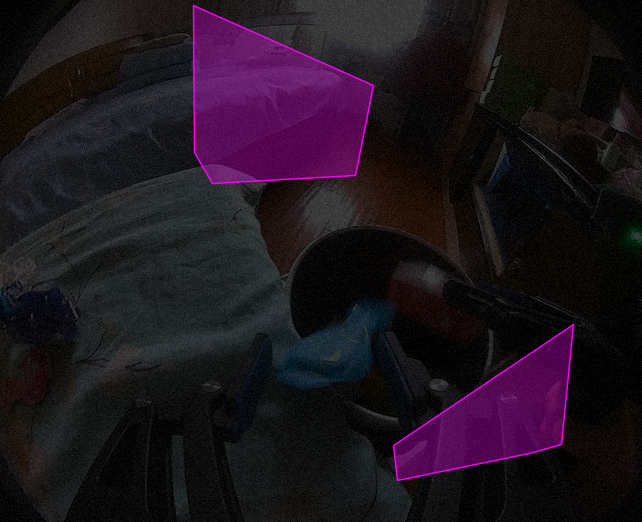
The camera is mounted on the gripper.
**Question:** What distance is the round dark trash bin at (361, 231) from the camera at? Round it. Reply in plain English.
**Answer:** That's 26 centimetres.

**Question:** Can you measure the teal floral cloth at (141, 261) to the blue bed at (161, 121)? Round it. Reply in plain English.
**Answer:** It's about 44 centimetres.

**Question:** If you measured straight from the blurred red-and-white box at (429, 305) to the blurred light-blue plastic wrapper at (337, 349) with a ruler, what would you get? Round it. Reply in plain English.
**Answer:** That's roughly 11 centimetres.

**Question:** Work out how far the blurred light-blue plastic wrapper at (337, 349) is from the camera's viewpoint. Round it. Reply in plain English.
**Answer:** 11 centimetres or so.

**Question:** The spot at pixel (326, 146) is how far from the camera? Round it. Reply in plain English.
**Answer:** The depth is 148 centimetres.

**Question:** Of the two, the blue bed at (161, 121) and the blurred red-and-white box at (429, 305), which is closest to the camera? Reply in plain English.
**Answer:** The blurred red-and-white box is nearer the lens.

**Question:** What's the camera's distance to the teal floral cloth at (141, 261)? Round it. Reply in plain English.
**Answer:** Its depth is about 16 centimetres.

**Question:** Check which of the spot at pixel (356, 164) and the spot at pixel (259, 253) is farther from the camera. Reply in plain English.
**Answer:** That's the spot at pixel (356, 164).

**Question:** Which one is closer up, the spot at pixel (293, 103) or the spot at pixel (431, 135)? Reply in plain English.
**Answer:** Looks like the spot at pixel (293, 103).

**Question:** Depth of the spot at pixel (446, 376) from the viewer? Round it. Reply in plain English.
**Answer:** Roughly 22 centimetres from the viewpoint.

